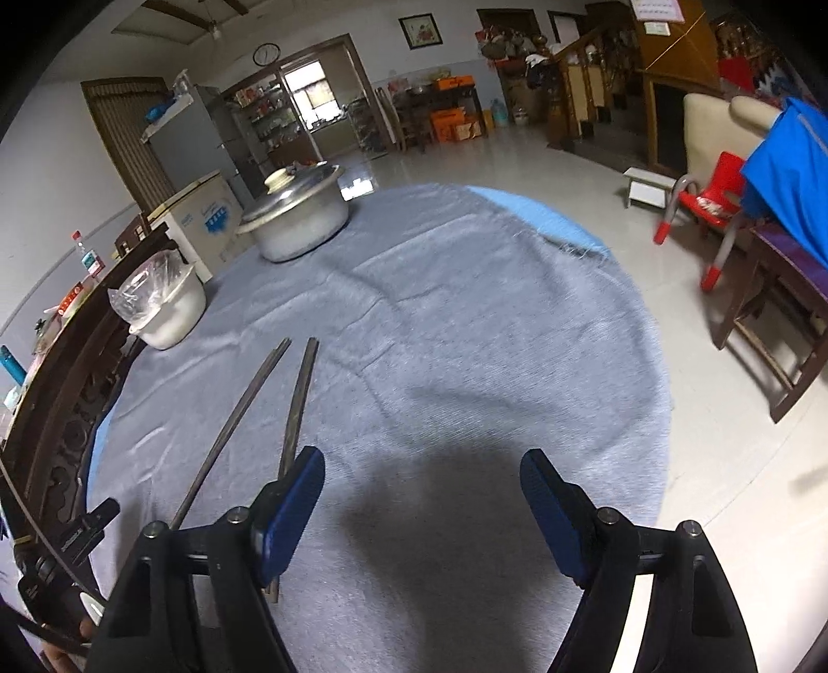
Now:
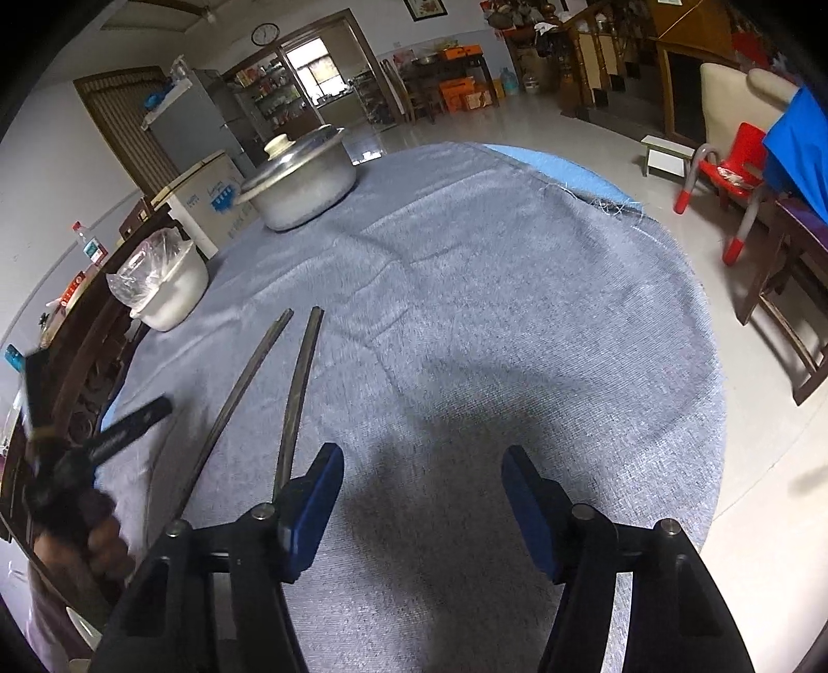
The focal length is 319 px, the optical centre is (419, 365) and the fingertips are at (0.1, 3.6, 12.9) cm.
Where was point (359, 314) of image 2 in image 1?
[351, 346]
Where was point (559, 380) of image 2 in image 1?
[519, 405]
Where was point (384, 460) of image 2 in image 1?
[371, 470]
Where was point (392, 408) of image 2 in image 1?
[379, 427]
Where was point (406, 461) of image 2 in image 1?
[390, 471]
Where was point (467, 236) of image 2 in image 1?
[447, 278]
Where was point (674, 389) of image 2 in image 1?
[619, 411]
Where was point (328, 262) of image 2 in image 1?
[322, 296]
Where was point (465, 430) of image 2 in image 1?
[440, 446]
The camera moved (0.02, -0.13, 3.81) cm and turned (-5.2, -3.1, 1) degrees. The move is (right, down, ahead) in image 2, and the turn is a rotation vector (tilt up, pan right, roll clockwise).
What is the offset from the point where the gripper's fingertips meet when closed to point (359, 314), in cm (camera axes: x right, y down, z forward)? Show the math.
Match in image 1: (351, 346)
Lens distortion: small
Without the rotation = (351, 346) rotated by (5.2, 3.1, -1) degrees = (368, 318)
Parallax in x = 368 - 359 = 9 px, too small to triangulate
Depth: about 25.6 cm
Right of the camera = (x - centre x) * depth / focal length = (359 - 419) * 25.6 / 319 = -4.8 cm
Down from the camera = (y - centre y) * depth / focal length = (314 - 365) * 25.6 / 319 = -4.1 cm
Offset = (right, down, depth) - fingertips = (-4.8, -4.1, 25.6) - (0.1, 3.6, 12.9) = (-4.9, -7.7, 12.7) cm
If I closed now, would that point be between the fingertips? no
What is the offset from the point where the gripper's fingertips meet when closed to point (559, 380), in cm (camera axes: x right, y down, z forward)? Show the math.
Match in image 1: (519, 405)
Lens distortion: too large to triangulate
Depth: about 16.5 cm
Right of the camera: about 7.8 cm
Down from the camera: about 0.9 cm
Offset = (right, down, depth) - fingertips = (7.8, 0.9, 16.5) - (0.1, 3.6, 12.9) = (7.7, -2.7, 3.6) cm
If I closed now, would that point be between the fingertips? no
